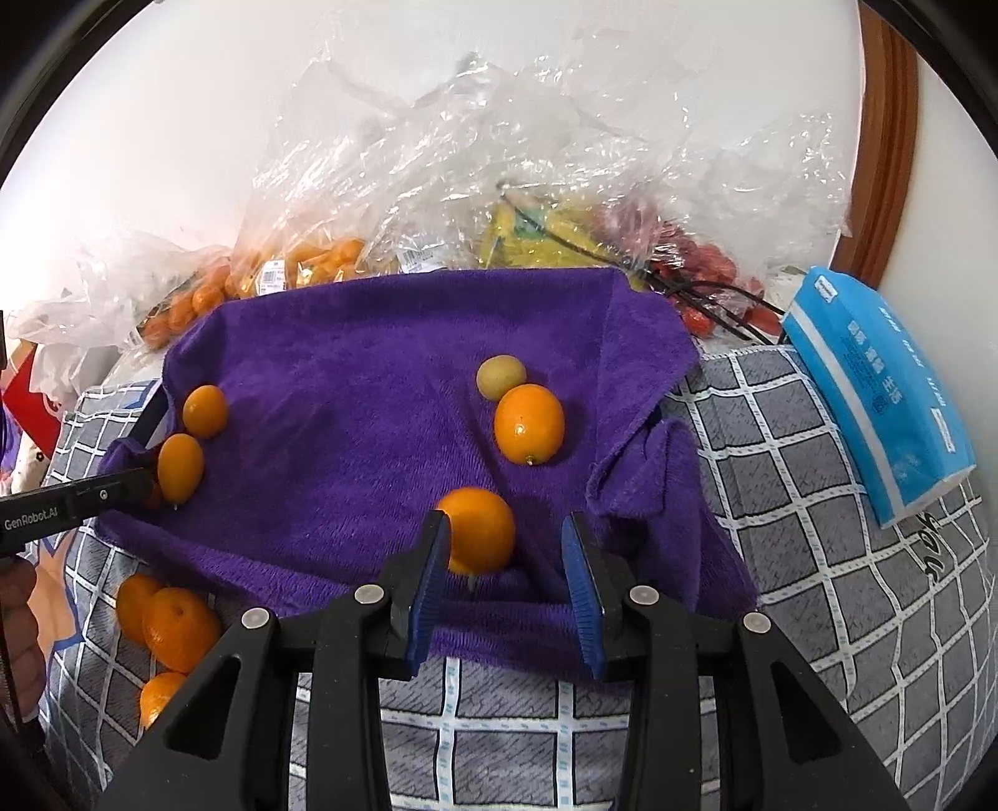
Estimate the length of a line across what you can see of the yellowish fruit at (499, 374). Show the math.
Actual size ~ 2.7 cm
Edges: (477, 390), (520, 360)
Apparent size = sqrt((520 - 477)**2 + (390 - 360)**2) = 52 px
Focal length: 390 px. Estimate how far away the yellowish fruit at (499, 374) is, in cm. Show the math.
Distance = focal length * actual size / apparent size = 390 * 2.7 / 52 = 20.2 cm
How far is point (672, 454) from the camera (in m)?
0.14
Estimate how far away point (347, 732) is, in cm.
4.0
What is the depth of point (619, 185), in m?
0.21
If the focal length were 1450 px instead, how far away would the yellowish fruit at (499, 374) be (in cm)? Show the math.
Distance = focal length * actual size / apparent size = 1450 * 2.7 / 52 = 75.3 cm
